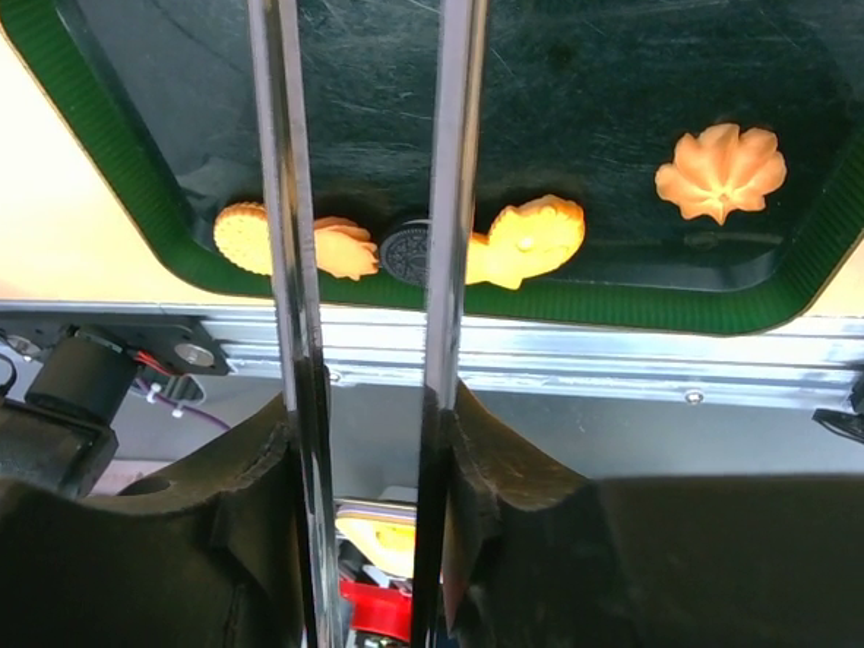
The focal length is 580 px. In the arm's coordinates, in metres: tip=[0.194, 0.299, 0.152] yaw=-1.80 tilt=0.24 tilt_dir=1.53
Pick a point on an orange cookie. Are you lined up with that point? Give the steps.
Orange cookie: pixel (722, 171)
Going straight down, the gripper lands at: (458, 104)
Offset right in the picture ≈ 0.100 m
Offset up in the picture ≈ -0.010 m
Picture right, in the arm's axes = (cos(yaw), sin(yaw)) = (cos(-1.80), sin(-1.80)) = (-0.227, -0.974)
Picture up, in the arm's axes = (-sin(yaw), cos(yaw)) = (0.974, -0.227)
Move = offset right × picture right + offset up × picture up = 0.100 × (-0.227, -0.974) + (-0.010) × (0.974, -0.227) = (-0.032, -0.095) m
Target = tip + move = (0.194, 0.299) + (-0.032, -0.095) = (0.162, 0.204) m
Distance to move = √((-0.032)² + (-0.095)²) = 0.100 m
Lined up (within 0.02 m)? 0.100 ≥ 0.02, so no
